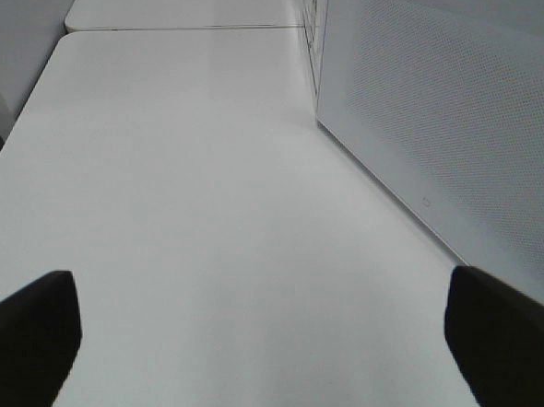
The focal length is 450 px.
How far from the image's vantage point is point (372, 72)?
39.4cm

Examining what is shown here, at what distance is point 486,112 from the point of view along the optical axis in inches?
11.91

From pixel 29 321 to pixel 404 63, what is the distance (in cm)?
32.7

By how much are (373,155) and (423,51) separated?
134mm

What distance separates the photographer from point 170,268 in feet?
1.288

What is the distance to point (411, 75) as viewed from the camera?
35.0 cm

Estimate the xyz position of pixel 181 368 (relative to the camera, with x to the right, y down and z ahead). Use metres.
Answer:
(-0.066, 0.120, 0.337)

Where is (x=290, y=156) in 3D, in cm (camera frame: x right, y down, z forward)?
(2.0, -5.1, 48.2)

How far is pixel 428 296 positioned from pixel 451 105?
6.00 inches

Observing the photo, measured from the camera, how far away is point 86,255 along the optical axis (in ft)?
1.321

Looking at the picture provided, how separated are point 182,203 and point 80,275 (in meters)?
0.110

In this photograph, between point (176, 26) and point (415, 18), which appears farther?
point (176, 26)

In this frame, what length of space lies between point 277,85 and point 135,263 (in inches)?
11.37

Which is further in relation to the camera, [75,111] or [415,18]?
[75,111]

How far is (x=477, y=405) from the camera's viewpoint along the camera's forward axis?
0.319 metres

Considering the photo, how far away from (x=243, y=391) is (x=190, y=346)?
0.053m

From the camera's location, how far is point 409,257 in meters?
0.397

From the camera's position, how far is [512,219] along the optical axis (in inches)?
12.68

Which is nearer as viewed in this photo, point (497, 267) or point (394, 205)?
point (497, 267)

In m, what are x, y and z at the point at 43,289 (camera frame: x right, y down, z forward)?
(-0.051, 0.019, 0.103)

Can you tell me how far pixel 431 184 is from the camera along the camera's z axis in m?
0.391

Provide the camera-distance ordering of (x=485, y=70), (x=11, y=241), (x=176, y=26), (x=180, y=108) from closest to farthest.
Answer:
(x=485, y=70) → (x=11, y=241) → (x=180, y=108) → (x=176, y=26)

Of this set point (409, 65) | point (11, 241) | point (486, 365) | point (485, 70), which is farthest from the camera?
point (11, 241)
